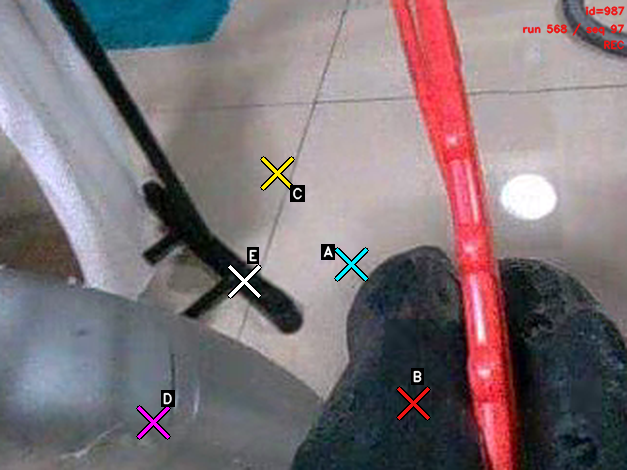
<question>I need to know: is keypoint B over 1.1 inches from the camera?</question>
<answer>Yes.</answer>
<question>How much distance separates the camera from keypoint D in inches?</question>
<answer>14.6 inches.</answer>
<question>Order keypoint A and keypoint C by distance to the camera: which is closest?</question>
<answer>Closer: keypoint A</answer>
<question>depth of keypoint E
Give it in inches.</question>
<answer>Keypoint E sits about 40.8 inches away.</answer>
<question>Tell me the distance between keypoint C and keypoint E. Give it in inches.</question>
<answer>About 9.3 inches apart.</answer>
